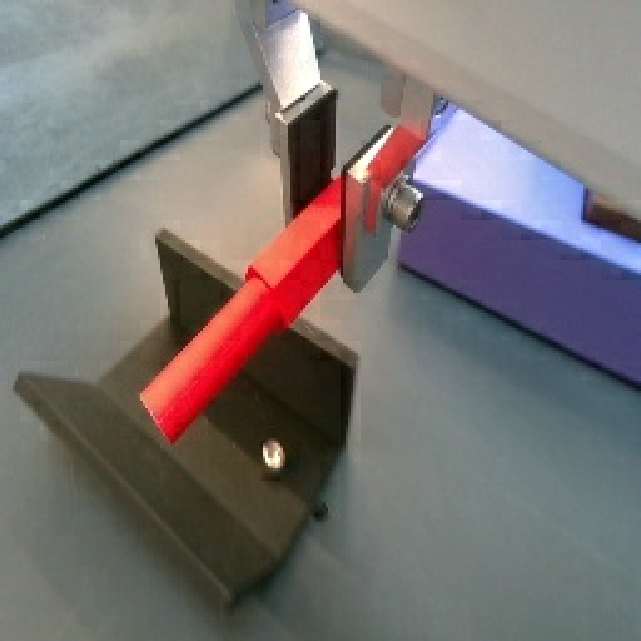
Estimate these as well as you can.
What's the range from the camera to the spot at pixel [304, 33] (centimetres)? No need to be exact. Leave out the unit.
13

Tell me how far into the scene the spot at pixel [619, 399] sits, measured from the camera. (in centimetres) No need to be exact. Leave out the unit.
22

Depth to the spot at pixel [156, 451], please. (in centimetres) No need to be exact. Leave out the unit.
18

What's the depth to the spot at pixel [487, 374] (centimetres)? No need to be exact. Leave out the unit.
23

Depth estimate for the spot at pixel [128, 199], please. (in centimetres) No need to be exact. Leave out the unit.
31

Tell me how far into the scene the spot at pixel [181, 256] sits, measured from the camera. (in centimetres) No need to be exact. Leave out the unit.
20

What is the distance between the camera and the spot at pixel [416, 336] (centimetres)? No need to be exact. Leave out the unit.
24

